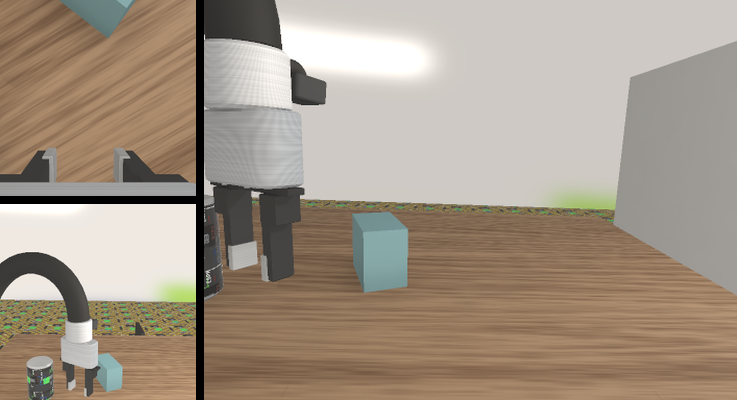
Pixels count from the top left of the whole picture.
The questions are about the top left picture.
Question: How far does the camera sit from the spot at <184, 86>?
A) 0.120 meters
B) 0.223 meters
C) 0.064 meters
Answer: B

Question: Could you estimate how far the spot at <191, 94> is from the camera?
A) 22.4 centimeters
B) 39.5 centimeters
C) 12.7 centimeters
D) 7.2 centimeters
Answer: A

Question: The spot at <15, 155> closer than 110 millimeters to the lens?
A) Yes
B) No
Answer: B

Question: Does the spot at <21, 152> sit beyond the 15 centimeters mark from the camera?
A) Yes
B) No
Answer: A

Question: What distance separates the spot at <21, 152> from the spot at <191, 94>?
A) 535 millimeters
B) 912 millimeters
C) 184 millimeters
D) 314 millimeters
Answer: C

